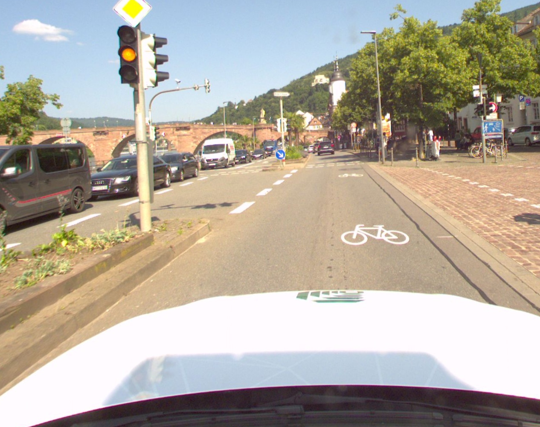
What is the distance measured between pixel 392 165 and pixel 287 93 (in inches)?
362

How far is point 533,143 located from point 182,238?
3034cm

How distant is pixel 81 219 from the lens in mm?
10941

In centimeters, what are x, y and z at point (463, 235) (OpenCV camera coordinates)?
(284, 33, 589)

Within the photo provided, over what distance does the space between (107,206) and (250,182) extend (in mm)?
5654

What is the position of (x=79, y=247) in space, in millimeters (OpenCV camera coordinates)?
(-2390, 372, 5875)

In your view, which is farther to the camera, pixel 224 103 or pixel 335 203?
pixel 224 103

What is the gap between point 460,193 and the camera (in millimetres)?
9516

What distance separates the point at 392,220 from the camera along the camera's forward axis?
730 centimetres

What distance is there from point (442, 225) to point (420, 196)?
3265 mm

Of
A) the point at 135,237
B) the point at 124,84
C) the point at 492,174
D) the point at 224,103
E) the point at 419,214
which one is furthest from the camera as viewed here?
the point at 224,103

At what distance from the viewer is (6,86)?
57.9ft

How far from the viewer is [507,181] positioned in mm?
10930

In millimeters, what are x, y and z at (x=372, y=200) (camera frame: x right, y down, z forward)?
(2436, -292, 9612)

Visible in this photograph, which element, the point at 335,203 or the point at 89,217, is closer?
the point at 335,203

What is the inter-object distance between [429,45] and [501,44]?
5.43m

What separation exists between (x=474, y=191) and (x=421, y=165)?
33.7 ft

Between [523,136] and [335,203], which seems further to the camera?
[523,136]

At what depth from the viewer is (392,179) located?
544 inches

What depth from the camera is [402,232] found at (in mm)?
6299

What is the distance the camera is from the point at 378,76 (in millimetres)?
20866

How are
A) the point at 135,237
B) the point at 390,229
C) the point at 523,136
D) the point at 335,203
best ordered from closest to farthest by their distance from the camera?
the point at 135,237 → the point at 390,229 → the point at 335,203 → the point at 523,136

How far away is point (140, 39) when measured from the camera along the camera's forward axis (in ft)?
21.1
